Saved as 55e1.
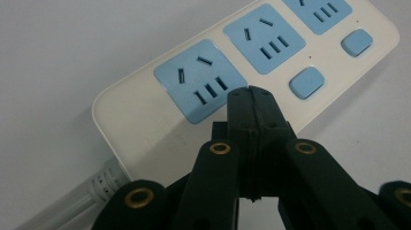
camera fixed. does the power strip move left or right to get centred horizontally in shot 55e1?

left

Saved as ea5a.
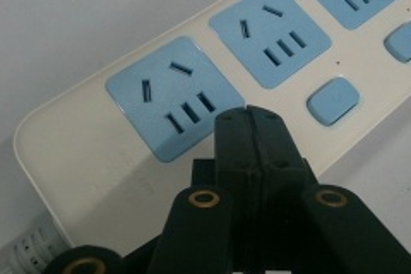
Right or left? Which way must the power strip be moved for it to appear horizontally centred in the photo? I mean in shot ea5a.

left

